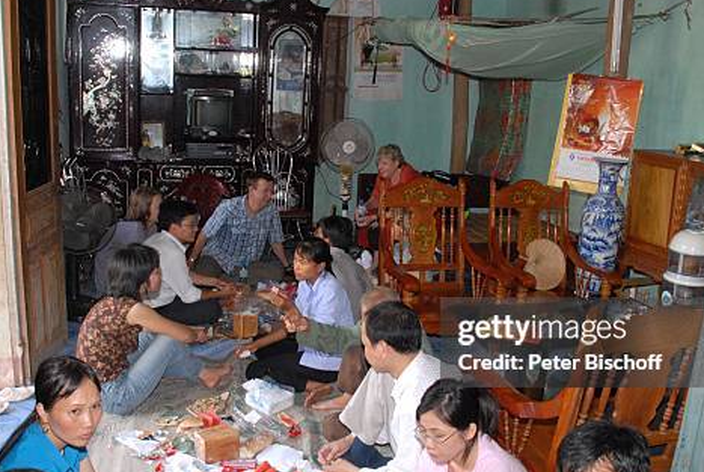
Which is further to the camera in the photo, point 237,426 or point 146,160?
point 146,160

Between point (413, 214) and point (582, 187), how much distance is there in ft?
3.43

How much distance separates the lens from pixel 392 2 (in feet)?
25.8

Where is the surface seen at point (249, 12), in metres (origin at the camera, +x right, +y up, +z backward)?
(-0.99, 2.16, -7.09)

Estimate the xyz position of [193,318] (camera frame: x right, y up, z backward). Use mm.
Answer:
(-985, -516, -4564)

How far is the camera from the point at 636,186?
4.68m

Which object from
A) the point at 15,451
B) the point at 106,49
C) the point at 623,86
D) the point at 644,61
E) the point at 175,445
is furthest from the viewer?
the point at 106,49

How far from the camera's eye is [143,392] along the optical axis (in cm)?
375

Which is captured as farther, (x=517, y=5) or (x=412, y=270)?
(x=517, y=5)

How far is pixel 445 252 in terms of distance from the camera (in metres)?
4.82

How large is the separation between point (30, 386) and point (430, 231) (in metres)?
2.48

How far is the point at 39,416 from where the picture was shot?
221cm

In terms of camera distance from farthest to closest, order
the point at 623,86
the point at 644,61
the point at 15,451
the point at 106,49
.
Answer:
the point at 106,49 > the point at 644,61 > the point at 623,86 > the point at 15,451

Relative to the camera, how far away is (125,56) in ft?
22.4

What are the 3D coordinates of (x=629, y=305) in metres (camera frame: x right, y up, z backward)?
(1.46, -0.36, -3.84)

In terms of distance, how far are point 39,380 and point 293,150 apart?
17.5 feet

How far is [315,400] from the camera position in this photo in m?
3.92

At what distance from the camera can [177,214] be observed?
172 inches

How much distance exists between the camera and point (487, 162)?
784 centimetres

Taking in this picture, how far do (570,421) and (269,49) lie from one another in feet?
18.0

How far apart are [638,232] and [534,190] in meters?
0.70

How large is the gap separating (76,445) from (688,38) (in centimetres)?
484

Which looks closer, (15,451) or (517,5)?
(15,451)
